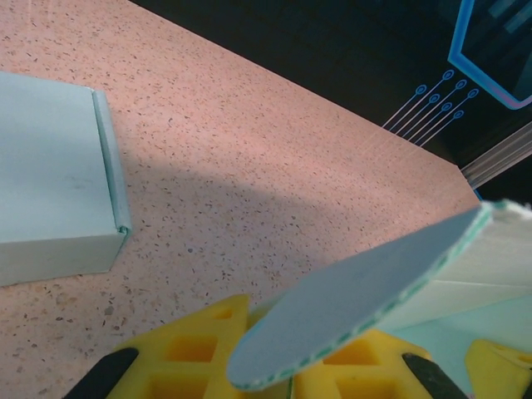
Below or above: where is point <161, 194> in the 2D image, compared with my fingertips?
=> above
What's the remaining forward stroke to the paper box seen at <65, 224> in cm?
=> 5.3
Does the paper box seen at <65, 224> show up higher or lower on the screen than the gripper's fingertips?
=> higher
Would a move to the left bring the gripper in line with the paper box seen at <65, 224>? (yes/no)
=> yes
